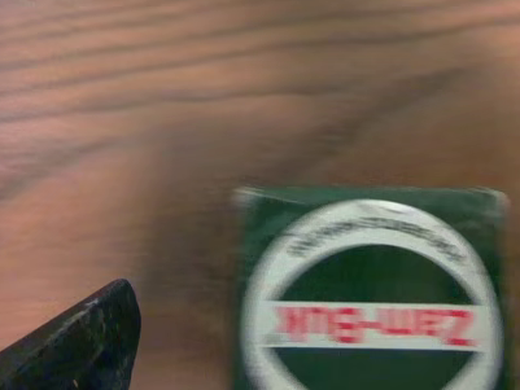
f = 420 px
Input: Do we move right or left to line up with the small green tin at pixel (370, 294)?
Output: Right.
